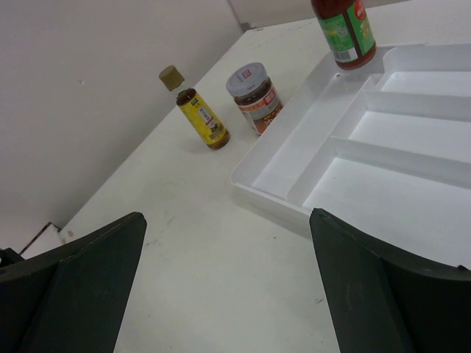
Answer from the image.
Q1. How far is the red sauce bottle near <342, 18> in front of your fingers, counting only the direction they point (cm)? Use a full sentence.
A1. The remaining forward travel before the fingers are even with the red sauce bottle near <342, 18> is 28 cm.

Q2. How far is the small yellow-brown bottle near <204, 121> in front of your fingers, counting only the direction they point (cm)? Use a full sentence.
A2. The remaining forward travel before the fingers are even with the small yellow-brown bottle near <204, 121> is 29 cm.

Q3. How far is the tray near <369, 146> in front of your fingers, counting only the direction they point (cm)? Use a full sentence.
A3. The remaining forward travel before the fingers are even with the tray near <369, 146> is 14 cm.

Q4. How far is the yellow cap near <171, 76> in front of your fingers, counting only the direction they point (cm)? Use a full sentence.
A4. The remaining forward travel before the fingers are even with the yellow cap near <171, 76> is 30 cm.

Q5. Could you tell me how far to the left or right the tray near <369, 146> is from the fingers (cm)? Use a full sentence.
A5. The lateral shift required before the jaws line up with the tray near <369, 146> is 15 cm to the right.

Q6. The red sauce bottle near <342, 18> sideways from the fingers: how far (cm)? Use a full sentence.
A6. The left/right gap between the gripper fingers and the red sauce bottle near <342, 18> measures 13 cm to the right.

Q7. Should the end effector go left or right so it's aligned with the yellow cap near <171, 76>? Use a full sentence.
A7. The lateral correction needed for the yellow cap near <171, 76> is to the left.

